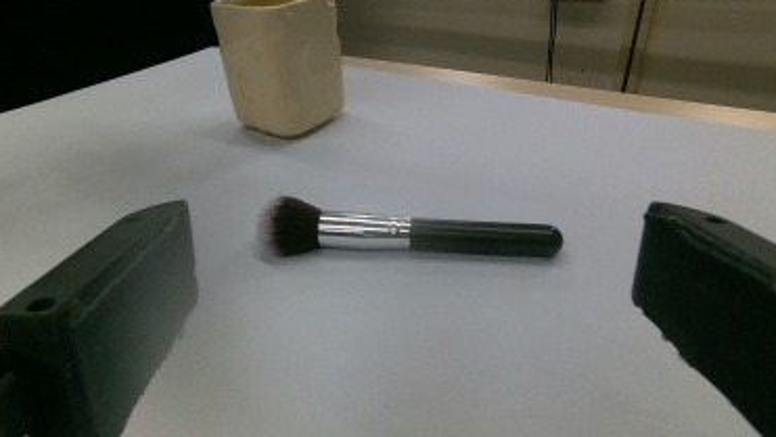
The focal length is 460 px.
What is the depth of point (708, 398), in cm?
16.8
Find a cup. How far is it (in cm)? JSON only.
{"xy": [275, 24], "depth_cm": 33.4}
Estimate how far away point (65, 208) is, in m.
0.317
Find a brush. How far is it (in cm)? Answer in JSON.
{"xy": [302, 228], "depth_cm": 25.0}
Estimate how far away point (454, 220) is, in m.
0.252
